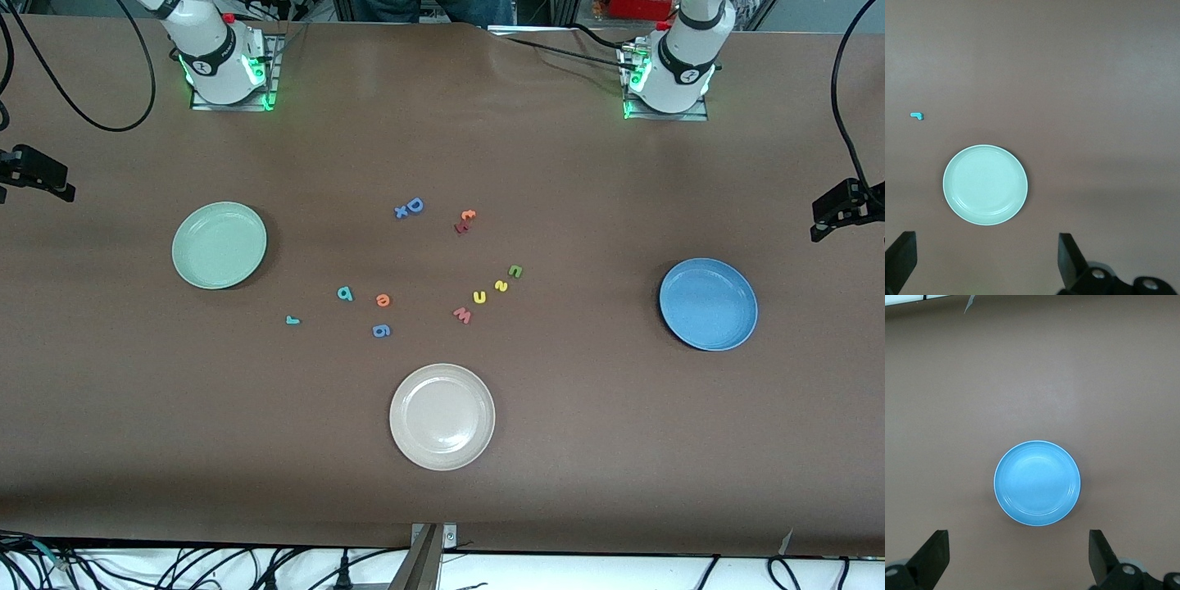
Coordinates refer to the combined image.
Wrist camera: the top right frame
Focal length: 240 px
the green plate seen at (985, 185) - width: 19.9 cm
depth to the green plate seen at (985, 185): 58.2 cm
